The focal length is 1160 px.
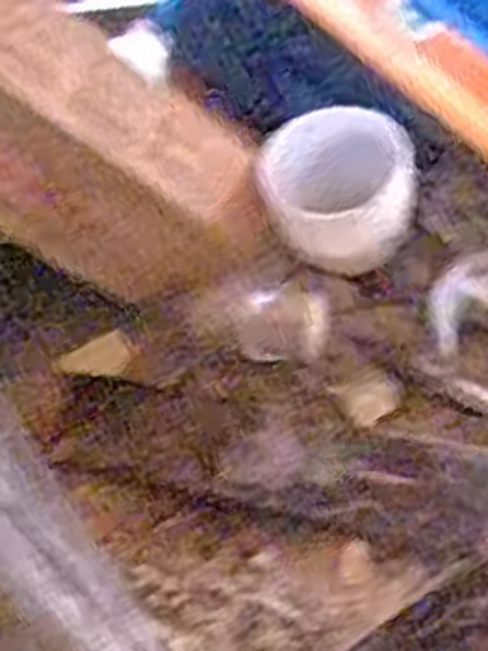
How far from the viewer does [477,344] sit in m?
0.75

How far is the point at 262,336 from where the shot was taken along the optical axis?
76.9 centimetres

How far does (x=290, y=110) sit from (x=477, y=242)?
190 mm

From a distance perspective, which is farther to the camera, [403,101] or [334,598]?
[403,101]

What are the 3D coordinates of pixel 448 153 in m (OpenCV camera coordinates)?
(0.142, -0.119, 0.812)

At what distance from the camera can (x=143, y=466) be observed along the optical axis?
0.76m

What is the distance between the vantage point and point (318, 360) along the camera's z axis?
0.77 meters

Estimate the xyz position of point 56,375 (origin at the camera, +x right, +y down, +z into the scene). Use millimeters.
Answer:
(-126, 34, 798)

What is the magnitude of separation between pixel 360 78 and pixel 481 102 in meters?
0.10

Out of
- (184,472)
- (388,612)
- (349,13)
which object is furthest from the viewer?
(349,13)

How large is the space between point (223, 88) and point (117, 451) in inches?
13.11

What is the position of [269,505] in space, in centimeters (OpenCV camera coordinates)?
(1.6, 11.2, 71.8)

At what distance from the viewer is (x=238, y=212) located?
0.77 meters

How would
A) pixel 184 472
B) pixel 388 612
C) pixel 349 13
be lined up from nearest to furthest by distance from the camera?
pixel 388 612, pixel 184 472, pixel 349 13

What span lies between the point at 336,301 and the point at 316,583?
20.7 cm

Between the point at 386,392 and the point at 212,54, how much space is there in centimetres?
35.4

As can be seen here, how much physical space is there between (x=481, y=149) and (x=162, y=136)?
22.0 cm

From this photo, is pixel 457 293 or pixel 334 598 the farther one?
pixel 457 293

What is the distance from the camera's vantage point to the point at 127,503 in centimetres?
74.0

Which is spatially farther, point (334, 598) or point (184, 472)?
point (184, 472)

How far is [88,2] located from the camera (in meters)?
1.01

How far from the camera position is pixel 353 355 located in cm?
77.2

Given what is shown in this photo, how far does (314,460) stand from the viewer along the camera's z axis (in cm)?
72.6
